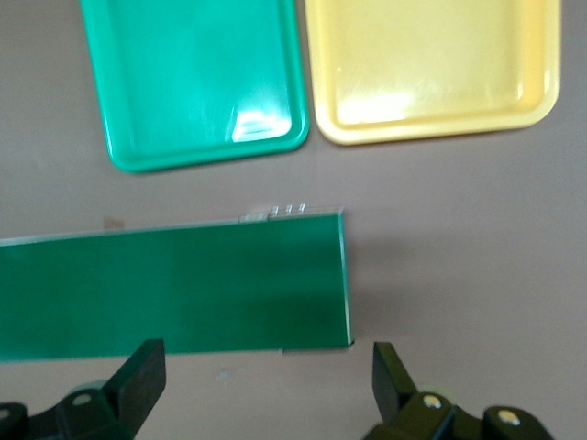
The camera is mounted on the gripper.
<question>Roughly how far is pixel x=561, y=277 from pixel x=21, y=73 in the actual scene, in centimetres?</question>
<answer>They're about 73.6 cm apart.</answer>
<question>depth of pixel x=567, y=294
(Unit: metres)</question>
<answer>The camera is 0.434 m from pixel x=567, y=294.</answer>
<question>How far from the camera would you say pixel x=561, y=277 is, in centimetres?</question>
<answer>I'd estimate 43.2 cm.</answer>
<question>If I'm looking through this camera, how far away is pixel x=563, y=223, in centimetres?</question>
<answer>Somewhere near 42.4 cm.</answer>
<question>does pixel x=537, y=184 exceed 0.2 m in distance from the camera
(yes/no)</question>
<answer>yes</answer>
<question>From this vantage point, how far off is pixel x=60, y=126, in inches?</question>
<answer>Pixel x=60, y=126 sits about 18.3 in away.</answer>
